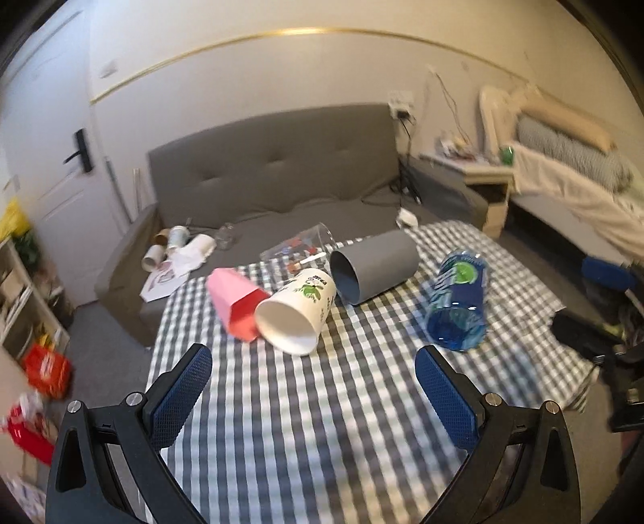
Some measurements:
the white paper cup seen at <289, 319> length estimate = 9.6 cm
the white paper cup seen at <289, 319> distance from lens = 24.2 cm
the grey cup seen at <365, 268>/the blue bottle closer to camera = The blue bottle
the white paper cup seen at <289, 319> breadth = 6.0 cm
